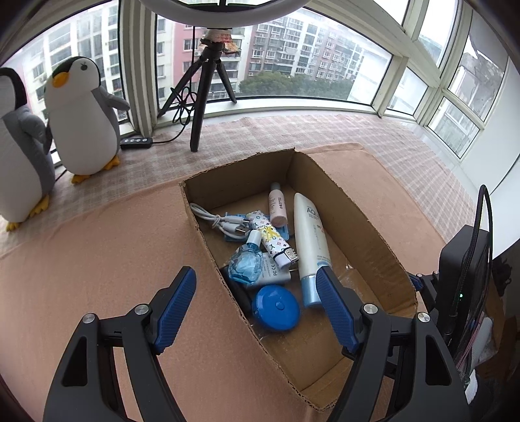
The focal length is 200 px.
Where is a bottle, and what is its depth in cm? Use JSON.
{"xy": [244, 268], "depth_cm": 17.6}
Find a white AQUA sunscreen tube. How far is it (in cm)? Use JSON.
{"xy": [309, 233], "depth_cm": 21.1}
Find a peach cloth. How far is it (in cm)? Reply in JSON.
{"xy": [103, 263], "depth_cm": 18.6}
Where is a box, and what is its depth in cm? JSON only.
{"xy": [309, 358], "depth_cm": 16.1}
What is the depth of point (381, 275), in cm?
19.9
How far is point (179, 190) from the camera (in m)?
0.267
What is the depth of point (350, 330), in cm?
6.4
